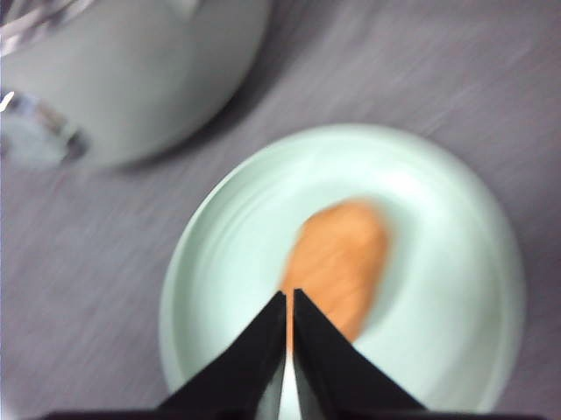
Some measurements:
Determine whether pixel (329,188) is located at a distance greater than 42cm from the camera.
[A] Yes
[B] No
B
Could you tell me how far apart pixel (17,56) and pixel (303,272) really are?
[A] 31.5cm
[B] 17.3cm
B
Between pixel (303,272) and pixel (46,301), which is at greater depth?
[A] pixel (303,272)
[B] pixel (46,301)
B
